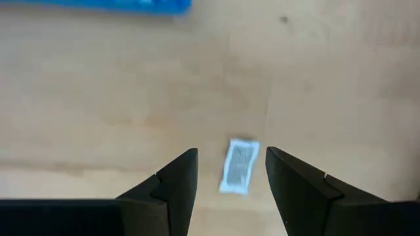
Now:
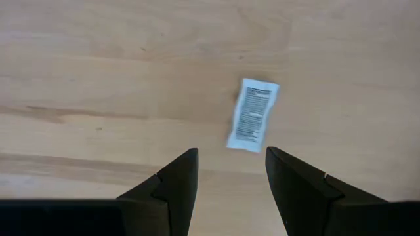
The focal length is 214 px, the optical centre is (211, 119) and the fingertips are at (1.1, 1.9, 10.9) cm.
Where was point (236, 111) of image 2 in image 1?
[226, 163]
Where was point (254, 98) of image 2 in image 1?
[240, 152]
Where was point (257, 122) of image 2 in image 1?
[244, 171]
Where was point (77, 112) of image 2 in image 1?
[94, 168]
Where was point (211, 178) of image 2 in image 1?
[207, 214]
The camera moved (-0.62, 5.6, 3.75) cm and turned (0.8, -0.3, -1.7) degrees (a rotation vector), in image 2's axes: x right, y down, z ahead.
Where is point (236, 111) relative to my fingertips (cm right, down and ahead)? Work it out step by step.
In image 1: (226, 163)
Lens distortion: small
Corrected for the turn = (226, 163) rotated by (-0.8, 0.3, 1.7) degrees = (226, 167)
Parallax in y = 167 - 111 = 56 px
Pixels from centre = 167 - 119 = 48 px
Depth = (focal length * move down - pixels from centre * move ahead) / parallax = (214 * 5.6 - 48 * 3.75) / 56 = (1198.4 - 180) / 56 = 1018.4 / 56 = 18.2 cm
Right of the camera = (x - centre x) * depth / focal length = (236 - 211) * 18.2 / 214 = 2.1 cm
Down from the camera = (y - centre y) * depth / focal length = (111 - 119) * 18.2 / 214 = -0.7 cm
Offset = (right, down, depth) - fingertips = (2.1, -0.7, 18.2) - (1.1, 1.9, 10.9) = (1.0, -2.6, 7.3) cm
Would the fingertips close on that exact spot? no
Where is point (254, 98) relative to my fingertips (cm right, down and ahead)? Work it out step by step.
In image 1: (240, 152)
Lens distortion: small
Corrected for the turn = (240, 152) rotated by (-0.8, 0.3, 1.7) degrees = (240, 156)
Parallax in y = 156 - 98 = 58 px
Pixels from centre = 156 - 119 = 37 px
Depth = (focal length * move down - pixels from centre * move ahead) / parallax = (214 * 5.6 - 37 * 3.75) / 58 = (1198.4 - 138.75) / 58 = 1059.65 / 58 = 18.3 cm
Right of the camera = (x - centre x) * depth / focal length = (254 - 211) * 18.3 / 214 = 3.7 cm
Down from the camera = (y - centre y) * depth / focal length = (98 - 119) * 18.3 / 214 = -1.8 cm
Offset = (right, down, depth) - fingertips = (3.7, -1.8, 18.3) - (1.1, 1.9, 10.9) = (2.6, -3.7, 7.4) cm
Would the fingertips close on that exact spot? no
